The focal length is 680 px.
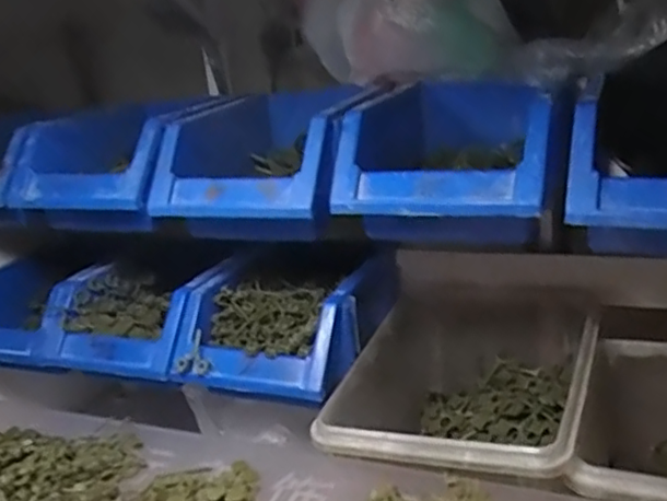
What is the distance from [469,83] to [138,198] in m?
0.26

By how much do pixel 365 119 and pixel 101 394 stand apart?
0.51 metres

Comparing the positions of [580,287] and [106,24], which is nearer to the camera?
[580,287]

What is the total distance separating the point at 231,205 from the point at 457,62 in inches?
8.29

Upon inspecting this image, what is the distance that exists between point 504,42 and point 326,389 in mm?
277

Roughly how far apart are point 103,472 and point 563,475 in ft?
0.92

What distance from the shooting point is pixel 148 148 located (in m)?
0.48

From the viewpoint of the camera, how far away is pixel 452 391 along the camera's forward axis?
0.59 meters

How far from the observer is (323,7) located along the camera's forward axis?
1.786ft

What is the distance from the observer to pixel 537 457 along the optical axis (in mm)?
380

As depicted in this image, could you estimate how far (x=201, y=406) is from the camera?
0.59 metres

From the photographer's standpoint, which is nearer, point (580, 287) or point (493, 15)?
point (493, 15)

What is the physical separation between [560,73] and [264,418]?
347 mm

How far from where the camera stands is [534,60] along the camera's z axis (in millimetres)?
485

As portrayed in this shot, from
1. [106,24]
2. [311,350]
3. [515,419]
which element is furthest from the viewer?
[106,24]

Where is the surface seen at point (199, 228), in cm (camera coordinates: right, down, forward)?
(-9.0, -1.5, 46.2)

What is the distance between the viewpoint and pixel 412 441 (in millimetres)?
408

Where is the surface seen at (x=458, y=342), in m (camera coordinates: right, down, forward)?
(0.106, 0.079, 0.581)

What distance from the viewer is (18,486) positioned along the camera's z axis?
412 millimetres

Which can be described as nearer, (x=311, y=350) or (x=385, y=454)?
(x=385, y=454)

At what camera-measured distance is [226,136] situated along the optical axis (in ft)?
1.77

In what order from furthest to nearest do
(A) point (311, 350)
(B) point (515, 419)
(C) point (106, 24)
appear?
1. (C) point (106, 24)
2. (B) point (515, 419)
3. (A) point (311, 350)

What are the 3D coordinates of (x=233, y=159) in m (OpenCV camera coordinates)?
(-0.082, -0.075, 0.561)
